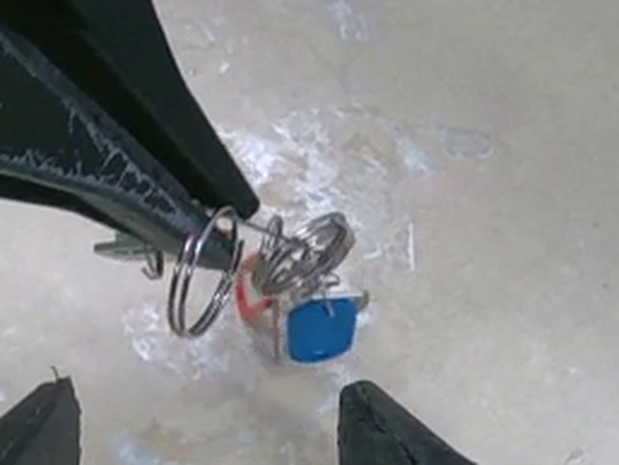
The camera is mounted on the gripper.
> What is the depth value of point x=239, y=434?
0.366 m
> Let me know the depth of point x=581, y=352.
0.382 m
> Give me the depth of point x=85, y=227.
0.394 m
